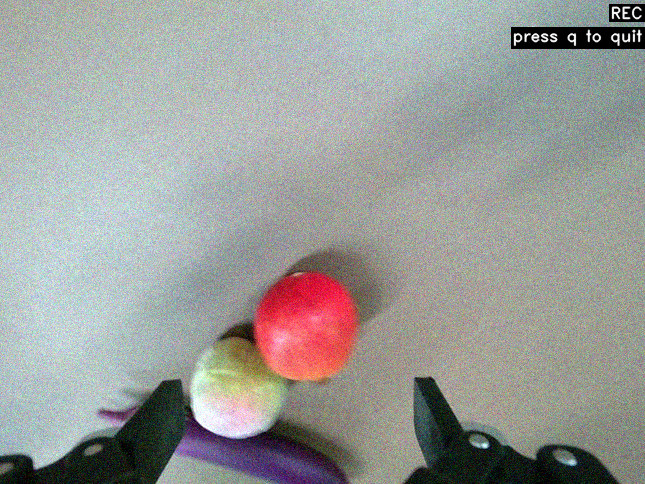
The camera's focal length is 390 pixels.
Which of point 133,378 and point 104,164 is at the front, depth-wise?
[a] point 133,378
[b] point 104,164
[b]
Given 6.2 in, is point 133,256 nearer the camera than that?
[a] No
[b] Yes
[a]
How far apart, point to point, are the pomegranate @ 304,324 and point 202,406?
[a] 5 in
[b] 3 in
[a]
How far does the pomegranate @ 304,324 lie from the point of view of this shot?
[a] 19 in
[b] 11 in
[b]
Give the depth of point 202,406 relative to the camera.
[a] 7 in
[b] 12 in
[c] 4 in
[b]
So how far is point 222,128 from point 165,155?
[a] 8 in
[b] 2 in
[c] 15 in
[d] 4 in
[b]
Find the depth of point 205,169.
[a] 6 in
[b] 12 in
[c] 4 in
[b]
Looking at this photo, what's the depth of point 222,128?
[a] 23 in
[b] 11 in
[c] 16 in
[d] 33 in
[b]
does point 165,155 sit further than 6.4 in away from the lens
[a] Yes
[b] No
[a]
